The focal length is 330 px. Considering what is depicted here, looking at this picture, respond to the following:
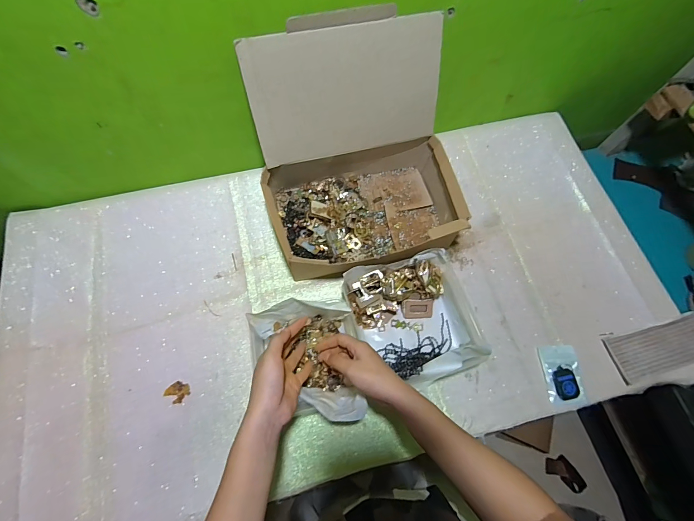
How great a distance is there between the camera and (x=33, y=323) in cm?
56.3

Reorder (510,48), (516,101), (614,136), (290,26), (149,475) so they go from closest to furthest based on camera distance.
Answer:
(290,26), (149,475), (510,48), (516,101), (614,136)

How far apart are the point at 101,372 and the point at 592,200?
98.3cm

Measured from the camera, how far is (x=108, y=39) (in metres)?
0.422

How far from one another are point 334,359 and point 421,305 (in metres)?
0.230

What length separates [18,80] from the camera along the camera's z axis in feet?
1.419

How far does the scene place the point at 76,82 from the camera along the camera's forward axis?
0.454m

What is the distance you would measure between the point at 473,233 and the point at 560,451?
0.988m

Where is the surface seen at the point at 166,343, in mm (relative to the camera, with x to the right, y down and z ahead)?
(-315, 145, 574)

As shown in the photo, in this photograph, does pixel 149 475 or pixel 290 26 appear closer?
pixel 290 26

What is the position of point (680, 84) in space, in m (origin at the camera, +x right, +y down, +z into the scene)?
(0.683, -0.361, 0.675)

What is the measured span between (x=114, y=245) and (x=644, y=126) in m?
1.247

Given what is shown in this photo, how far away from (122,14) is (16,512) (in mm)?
701

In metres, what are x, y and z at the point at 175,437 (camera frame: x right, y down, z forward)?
(-0.276, 0.284, 0.528)

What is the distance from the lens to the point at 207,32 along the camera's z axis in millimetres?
448

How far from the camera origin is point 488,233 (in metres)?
0.666

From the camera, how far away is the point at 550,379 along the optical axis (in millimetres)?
570

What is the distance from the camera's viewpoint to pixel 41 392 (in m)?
0.526

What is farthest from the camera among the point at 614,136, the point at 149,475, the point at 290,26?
the point at 614,136

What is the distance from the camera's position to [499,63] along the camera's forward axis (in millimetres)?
620

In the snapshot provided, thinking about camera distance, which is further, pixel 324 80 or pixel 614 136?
pixel 614 136

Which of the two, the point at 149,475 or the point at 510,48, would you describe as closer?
the point at 149,475

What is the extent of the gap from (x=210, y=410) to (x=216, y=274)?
0.769 feet
